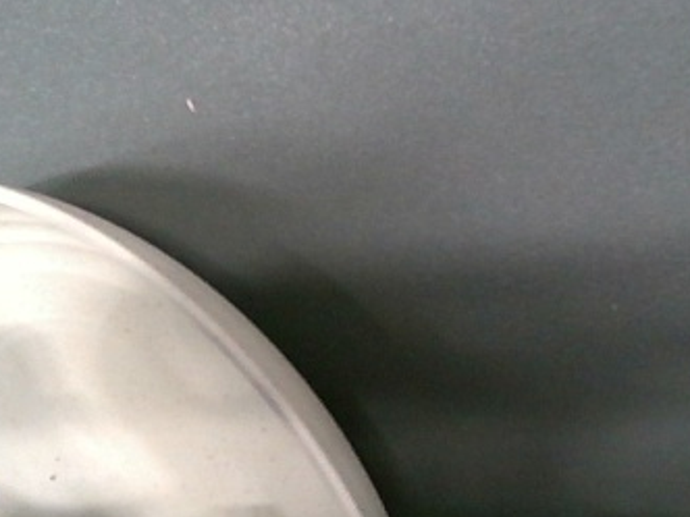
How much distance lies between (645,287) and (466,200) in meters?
0.04

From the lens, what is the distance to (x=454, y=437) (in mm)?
158

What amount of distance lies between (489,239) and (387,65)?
3.6 centimetres

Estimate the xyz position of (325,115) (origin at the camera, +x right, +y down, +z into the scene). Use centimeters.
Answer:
(-0.3, -2.6, 15.3)

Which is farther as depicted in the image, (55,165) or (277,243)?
(55,165)

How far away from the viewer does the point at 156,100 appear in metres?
0.17

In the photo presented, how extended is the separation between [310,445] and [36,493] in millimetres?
109

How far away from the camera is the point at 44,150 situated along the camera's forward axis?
19.0cm

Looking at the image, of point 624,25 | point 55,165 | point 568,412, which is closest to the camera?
point 624,25

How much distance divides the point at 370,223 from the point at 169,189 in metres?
0.05

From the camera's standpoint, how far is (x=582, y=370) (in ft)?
0.46

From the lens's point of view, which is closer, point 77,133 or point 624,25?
point 624,25

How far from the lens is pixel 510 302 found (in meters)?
0.14

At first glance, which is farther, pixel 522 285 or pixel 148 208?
pixel 148 208

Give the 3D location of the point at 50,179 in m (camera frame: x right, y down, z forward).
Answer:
(-0.065, -0.017, 0.192)

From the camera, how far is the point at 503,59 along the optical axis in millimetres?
133

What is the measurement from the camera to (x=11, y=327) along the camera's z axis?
20.4cm

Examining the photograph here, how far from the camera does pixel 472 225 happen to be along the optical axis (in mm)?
144

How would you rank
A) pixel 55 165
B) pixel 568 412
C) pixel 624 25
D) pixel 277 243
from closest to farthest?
pixel 624 25, pixel 568 412, pixel 277 243, pixel 55 165

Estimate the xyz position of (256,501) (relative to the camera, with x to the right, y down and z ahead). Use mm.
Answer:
(-19, 54, 181)

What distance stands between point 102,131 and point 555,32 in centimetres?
10.0

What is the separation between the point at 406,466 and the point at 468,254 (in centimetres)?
4.9

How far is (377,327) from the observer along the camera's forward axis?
160 mm
